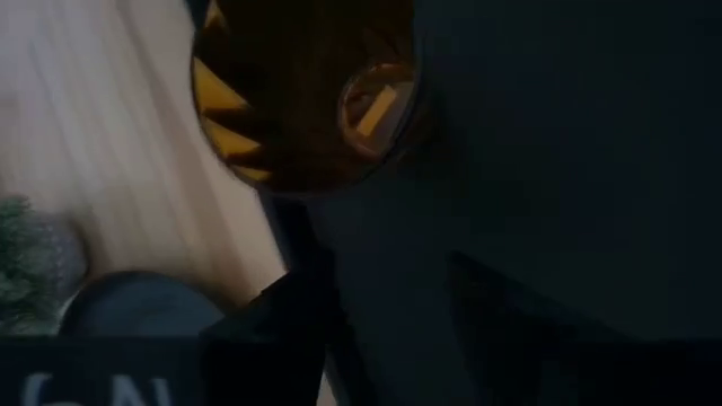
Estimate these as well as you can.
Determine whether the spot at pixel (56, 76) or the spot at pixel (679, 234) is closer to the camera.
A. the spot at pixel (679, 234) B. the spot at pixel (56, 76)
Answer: A
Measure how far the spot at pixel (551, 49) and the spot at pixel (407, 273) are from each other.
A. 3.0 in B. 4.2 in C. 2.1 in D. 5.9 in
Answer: D
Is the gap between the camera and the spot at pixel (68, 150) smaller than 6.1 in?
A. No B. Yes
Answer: A
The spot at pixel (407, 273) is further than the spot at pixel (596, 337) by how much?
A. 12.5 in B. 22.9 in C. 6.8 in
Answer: C
